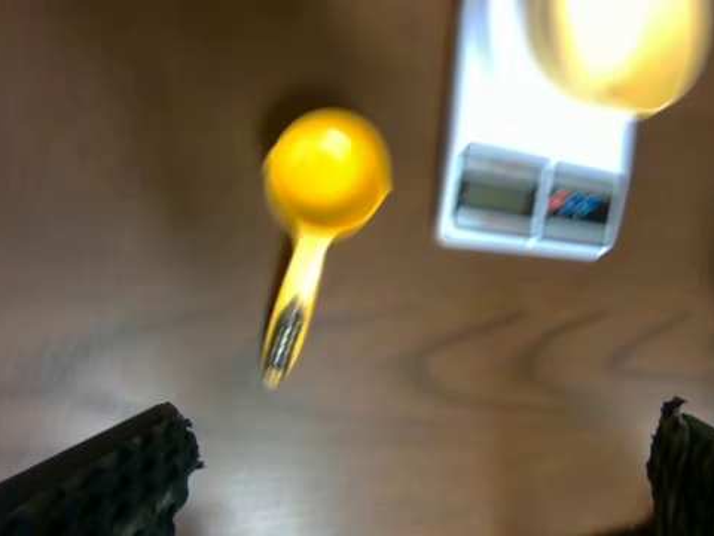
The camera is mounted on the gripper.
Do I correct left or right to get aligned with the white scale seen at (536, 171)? right
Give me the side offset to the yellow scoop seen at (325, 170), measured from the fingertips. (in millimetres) 58 millimeters left
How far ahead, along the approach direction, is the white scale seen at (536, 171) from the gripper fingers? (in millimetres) ~261 millimeters
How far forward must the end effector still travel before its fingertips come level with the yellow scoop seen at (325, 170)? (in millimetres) ~203 millimeters
